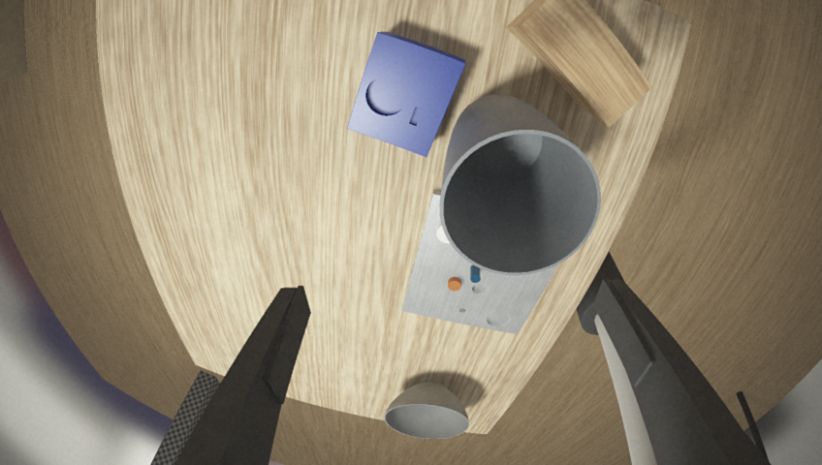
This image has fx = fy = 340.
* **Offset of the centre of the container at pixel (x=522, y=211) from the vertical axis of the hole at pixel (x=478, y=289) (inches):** 8.0
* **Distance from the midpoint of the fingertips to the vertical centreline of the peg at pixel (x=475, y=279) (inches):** 8.5
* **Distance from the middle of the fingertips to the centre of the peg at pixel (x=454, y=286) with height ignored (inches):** 9.4
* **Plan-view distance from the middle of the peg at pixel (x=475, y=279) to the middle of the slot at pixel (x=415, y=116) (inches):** 8.3
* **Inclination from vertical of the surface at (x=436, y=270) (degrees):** 90
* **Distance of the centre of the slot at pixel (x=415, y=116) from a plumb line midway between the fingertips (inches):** 1.6
